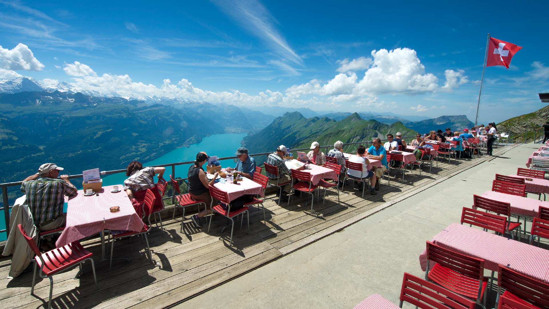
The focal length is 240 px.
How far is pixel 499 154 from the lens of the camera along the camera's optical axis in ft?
49.9

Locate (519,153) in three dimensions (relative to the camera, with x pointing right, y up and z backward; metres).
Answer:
(16.20, 0.05, -15.57)

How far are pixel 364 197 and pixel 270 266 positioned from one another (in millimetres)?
4437

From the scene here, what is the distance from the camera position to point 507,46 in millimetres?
15367

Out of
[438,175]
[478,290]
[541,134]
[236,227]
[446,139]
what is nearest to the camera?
[478,290]

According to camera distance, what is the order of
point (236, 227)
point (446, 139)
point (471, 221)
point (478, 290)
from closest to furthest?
point (478, 290)
point (471, 221)
point (236, 227)
point (446, 139)

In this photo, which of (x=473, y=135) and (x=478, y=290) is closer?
(x=478, y=290)

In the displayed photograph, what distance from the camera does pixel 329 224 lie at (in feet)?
18.2

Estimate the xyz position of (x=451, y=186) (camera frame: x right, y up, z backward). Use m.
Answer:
(6.39, -1.16, -8.49)

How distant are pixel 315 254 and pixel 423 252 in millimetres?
1833

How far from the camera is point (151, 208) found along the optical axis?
4.28m

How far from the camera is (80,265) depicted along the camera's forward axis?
3564 millimetres

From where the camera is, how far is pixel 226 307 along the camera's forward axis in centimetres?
319

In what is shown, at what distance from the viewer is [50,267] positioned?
122 inches

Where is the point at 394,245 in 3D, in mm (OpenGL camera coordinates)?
(2400, -1823, -4691)

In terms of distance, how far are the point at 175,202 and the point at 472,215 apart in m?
6.19

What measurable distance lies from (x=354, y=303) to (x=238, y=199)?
287 centimetres

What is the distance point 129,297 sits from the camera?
130 inches

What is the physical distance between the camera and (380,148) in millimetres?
8398

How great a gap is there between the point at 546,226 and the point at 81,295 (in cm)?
703

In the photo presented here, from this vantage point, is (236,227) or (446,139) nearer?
(236,227)

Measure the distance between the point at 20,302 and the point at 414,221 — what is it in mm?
7374

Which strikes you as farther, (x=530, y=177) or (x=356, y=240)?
(x=530, y=177)
